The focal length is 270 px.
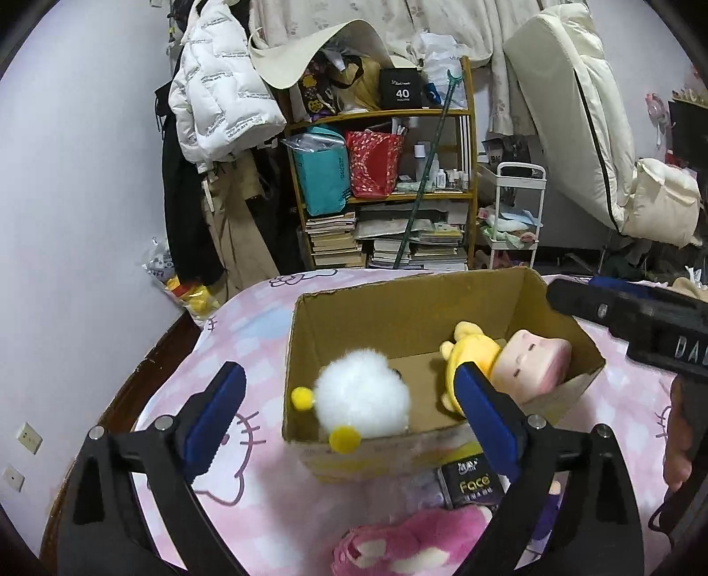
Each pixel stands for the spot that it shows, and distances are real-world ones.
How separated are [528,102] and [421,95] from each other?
473 mm

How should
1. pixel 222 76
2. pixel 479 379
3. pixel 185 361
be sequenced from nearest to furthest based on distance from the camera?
pixel 479 379
pixel 185 361
pixel 222 76

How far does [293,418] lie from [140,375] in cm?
110.3

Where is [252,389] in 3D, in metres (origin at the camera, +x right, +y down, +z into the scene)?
(-0.121, 0.123, 0.304)

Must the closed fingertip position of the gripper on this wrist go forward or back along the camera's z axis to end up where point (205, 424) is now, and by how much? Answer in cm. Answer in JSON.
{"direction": "back", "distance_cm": 6.0}

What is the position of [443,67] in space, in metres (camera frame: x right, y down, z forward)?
(0.328, -0.777, 0.682)

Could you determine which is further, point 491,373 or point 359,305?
point 359,305

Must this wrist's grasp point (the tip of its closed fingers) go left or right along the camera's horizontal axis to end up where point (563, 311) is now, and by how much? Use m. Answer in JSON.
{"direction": "right", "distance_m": 0.112}

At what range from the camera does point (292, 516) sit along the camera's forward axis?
0.562 feet

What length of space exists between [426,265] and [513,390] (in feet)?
3.17

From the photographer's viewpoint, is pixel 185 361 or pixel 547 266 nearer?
pixel 185 361

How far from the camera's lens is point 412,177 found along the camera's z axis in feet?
3.40

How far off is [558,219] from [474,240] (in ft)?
2.09

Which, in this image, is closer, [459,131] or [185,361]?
[185,361]

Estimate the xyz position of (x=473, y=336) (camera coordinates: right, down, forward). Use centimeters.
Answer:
(12.1, 4.7, 24.7)

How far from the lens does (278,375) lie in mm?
319

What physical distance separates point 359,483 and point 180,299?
102.6 cm

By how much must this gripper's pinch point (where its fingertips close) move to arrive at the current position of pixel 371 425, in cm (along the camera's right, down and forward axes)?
(1.2, 3.9, 0.4)

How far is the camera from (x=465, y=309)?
272 mm

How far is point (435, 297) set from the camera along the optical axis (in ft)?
0.85

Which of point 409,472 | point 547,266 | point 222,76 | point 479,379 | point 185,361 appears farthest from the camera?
point 547,266

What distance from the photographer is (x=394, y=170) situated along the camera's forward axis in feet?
3.05

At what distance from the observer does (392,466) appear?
6.61 inches

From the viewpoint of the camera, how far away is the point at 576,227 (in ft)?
3.57

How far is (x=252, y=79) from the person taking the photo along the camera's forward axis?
0.58 m

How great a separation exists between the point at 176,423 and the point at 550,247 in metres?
1.65

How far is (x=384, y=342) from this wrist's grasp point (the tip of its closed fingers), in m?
0.16
